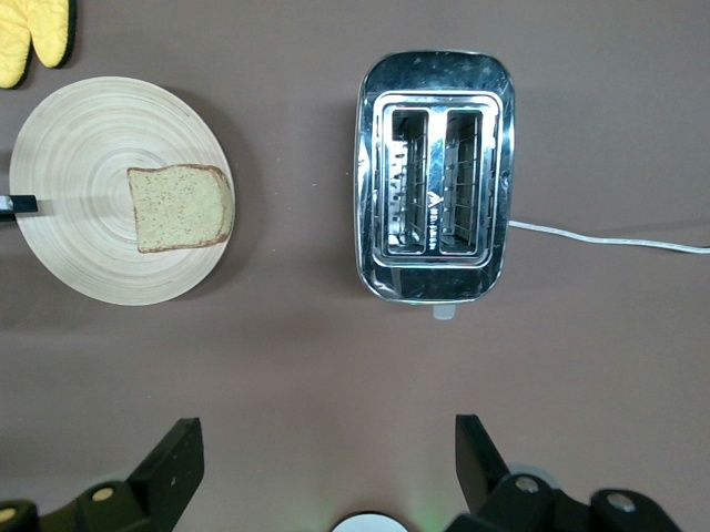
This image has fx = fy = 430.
From the plate at column 78, row 239 to the point at column 193, row 116 it is 0.246 m.
Along the camera's viewing axis, the plate at column 78, row 239 is 0.600 m out.
The straight-line distance between the point at column 20, row 406 and the point at column 534, row 139 is 0.874 m.
The range from the camera to the point at column 401, row 444 is 0.671 m.
